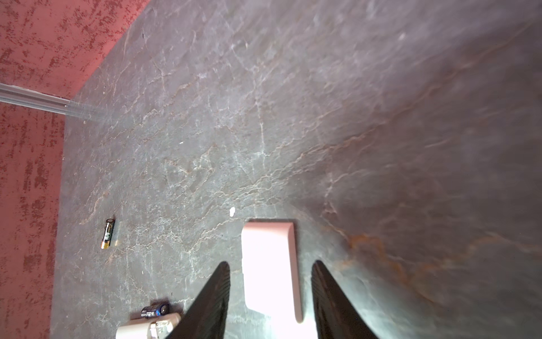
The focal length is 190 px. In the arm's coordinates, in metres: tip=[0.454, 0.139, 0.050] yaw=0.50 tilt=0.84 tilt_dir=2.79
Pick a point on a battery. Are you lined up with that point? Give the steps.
Battery: pixel (110, 221)
Going straight down, the gripper lands at: (293, 257)
Gap right in the image ~ -0.311 m
Gap up in the image ~ -0.004 m
Image right, in the arm's axes = (cos(yaw), sin(yaw)) = (cos(0.50), sin(0.50)) = (0.878, 0.479)
Image up, in the arm's axes = (-sin(yaw), cos(yaw)) = (-0.479, 0.878)
Move = gap right * image right + gap up * image up = -0.311 * (0.878, 0.479) + (-0.004) * (-0.479, 0.878) = (-0.271, -0.152) m
Goal = tip + move = (0.454, 0.139) + (-0.271, -0.152) = (0.183, -0.013) m
Length of the move = sqrt((-0.271)**2 + (-0.152)**2) = 0.311 m
Lined up (within 0.02 m)? 0.311 >= 0.02, so no
